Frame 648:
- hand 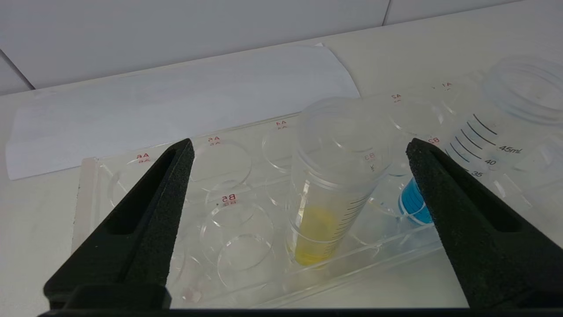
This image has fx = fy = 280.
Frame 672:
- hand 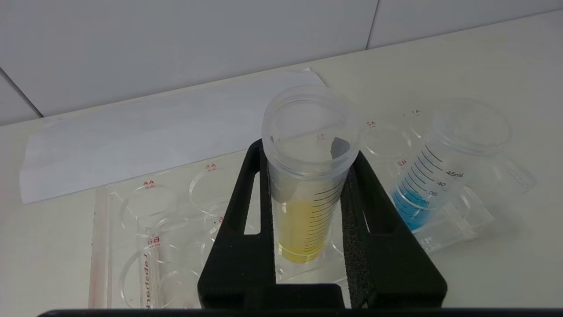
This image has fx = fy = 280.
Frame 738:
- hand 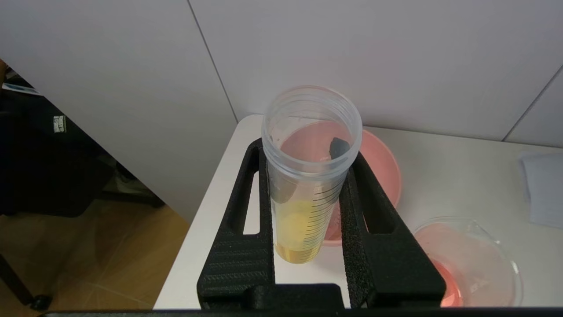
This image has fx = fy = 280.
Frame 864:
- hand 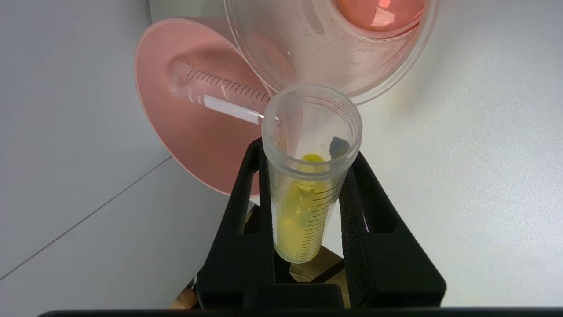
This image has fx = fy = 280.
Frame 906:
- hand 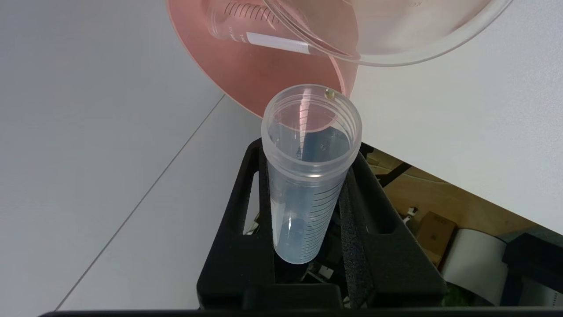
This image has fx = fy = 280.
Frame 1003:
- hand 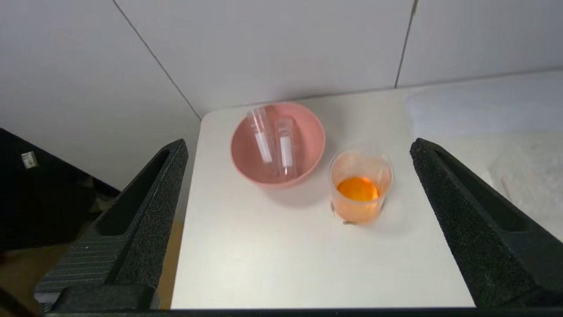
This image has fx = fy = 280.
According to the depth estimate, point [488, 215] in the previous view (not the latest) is 59.3in from the camera.
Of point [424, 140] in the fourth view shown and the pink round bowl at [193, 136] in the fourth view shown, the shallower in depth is point [424, 140] in the fourth view shown.
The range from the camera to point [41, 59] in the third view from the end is 8.9in.
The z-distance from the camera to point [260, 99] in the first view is 10.8in.
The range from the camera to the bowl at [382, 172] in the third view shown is 12.7in.
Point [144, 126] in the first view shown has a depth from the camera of 9.9in.
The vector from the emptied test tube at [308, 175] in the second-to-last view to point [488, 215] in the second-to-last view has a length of 71.9in.
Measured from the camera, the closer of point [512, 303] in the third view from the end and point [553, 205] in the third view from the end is point [553, 205] in the third view from the end.
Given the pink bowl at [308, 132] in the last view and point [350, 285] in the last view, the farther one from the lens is the pink bowl at [308, 132] in the last view.
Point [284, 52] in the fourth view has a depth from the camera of 9.1in.
